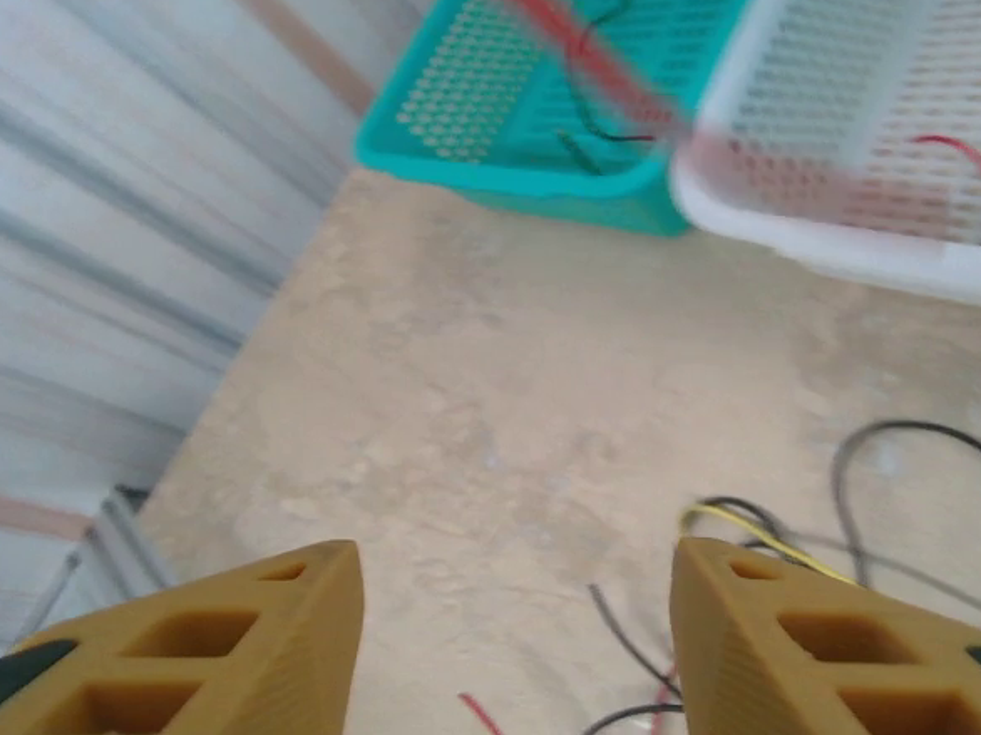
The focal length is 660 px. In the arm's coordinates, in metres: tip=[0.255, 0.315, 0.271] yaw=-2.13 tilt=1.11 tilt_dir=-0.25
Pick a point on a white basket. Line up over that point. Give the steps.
White basket: at (873, 42)
Where the gripper would land: (833, 684)
Gap right in the image ~ 0.101 m
Gap up in the image ~ 0.316 m
Image right, in the arm's axes = (cos(yaw), sin(yaw)) = (cos(-2.13), sin(-2.13)) = (-0.531, -0.848)
Image up, in the arm's axes = (-sin(yaw), cos(yaw)) = (0.848, -0.531)
Move = gap right * image right + gap up * image up = 0.101 * (-0.531, -0.848) + 0.316 * (0.848, -0.531) = (0.214, -0.253) m
Target = tip + move = (0.255, 0.315) + (0.214, -0.253) = (0.469, 0.062) m
Length of the move = sqrt(0.214**2 + (-0.253)**2) = 0.331 m
Lined up already (within 0.02 m)? 0.331 >= 0.02, so no
